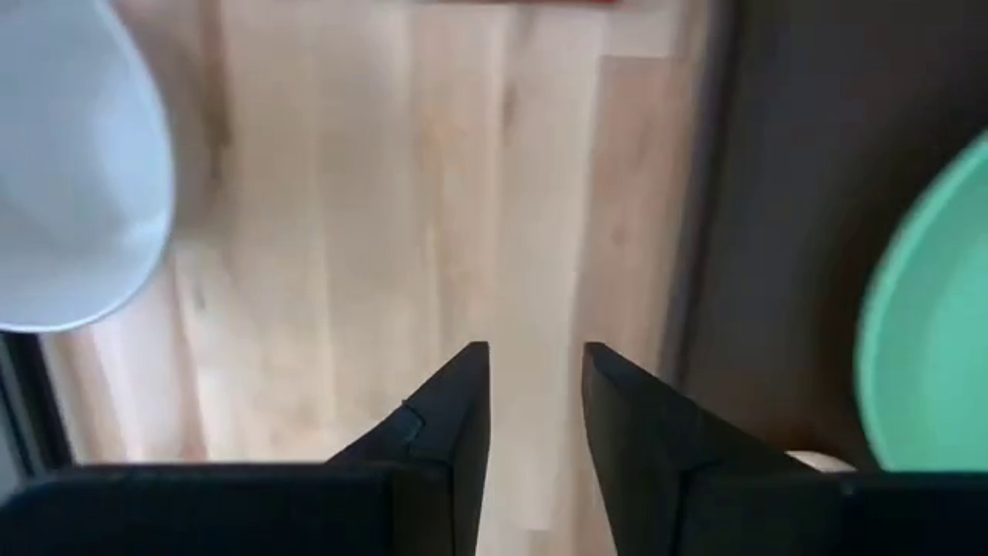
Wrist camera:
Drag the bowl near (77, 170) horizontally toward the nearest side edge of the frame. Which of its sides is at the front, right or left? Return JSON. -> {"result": "left"}
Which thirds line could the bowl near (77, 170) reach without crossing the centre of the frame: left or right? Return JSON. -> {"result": "left"}
